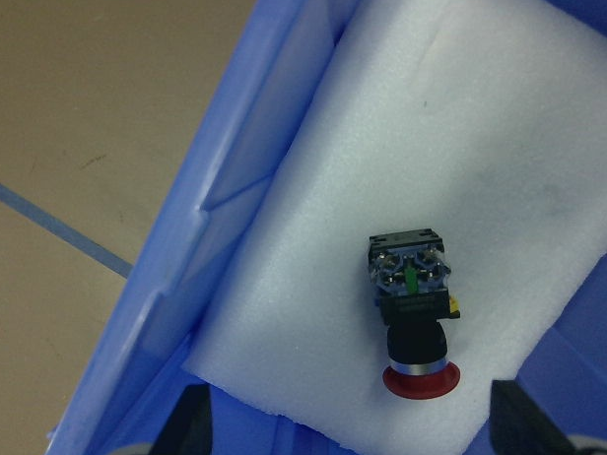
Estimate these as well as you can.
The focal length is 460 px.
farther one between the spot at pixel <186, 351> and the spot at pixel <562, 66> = the spot at pixel <186, 351>
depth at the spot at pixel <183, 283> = 158 mm
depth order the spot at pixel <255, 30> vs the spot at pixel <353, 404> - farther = the spot at pixel <353, 404>
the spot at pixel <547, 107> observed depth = 221 mm
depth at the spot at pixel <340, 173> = 234 mm
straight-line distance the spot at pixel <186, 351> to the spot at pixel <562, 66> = 247 mm
